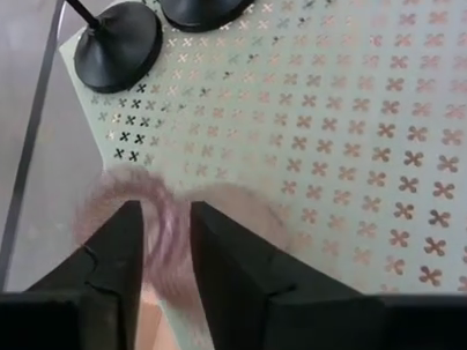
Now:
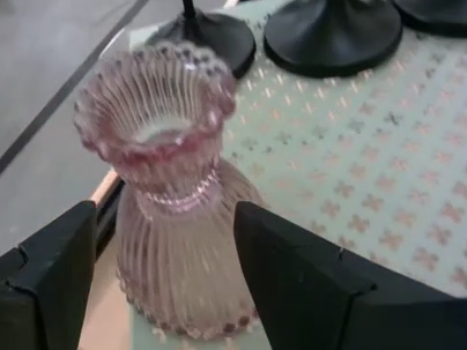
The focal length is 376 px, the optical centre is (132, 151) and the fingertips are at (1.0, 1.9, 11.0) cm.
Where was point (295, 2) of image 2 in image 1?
out of view
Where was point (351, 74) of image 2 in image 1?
[239, 15]
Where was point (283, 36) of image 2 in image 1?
[176, 7]
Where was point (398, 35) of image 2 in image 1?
out of view
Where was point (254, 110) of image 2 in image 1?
[177, 77]
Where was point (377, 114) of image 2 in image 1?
[266, 42]
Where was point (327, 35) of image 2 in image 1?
out of view
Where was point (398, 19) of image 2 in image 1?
out of view
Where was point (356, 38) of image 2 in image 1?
out of view
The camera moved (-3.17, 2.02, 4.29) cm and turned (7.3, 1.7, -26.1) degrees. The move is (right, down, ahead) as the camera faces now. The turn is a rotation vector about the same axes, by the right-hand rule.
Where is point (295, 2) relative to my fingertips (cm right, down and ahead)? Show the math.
Same point in image 1: out of view, so can't triangulate
Depth ≈ 21.4 cm
Right of the camera ≈ 9.4 cm
Down from the camera ≈ -8.6 cm
From the fingertips = (right, down, depth) - fingertips = (9.4, -8.6, 21.4) - (1.0, 1.9, 11.0) = (8.4, -10.5, 10.4) cm
Between the fingers? no
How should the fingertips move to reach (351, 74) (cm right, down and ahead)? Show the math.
Same point in image 1: (239, 15)
Lens distortion: small
With the camera's turn undone = (239, 15) rotated by (-7.3, -1.7, 26.1) degrees = (261, 122)
Shift in x = 261 - 351 = -90 px
Pixels from centre = 261 - 132 = 129 px
Depth = (focal length * move right - pixels from centre * move ahead) / shift = (376 * (-3.17) - 129 * 4.29) / (-90) = (-1191.92 - 553.41) / (-90) = -1745.33 / (-90) = 19.4 cm
Right of the camera ≈ 11.5 cm
Down from the camera ≈ -4.0 cm
From the fingertips = (right, down, depth) - fingertips = (11.5, -4.0, 19.4) - (1.0, 1.9, 11.0) = (10.5, -5.9, 8.4) cm
Between the fingers? no
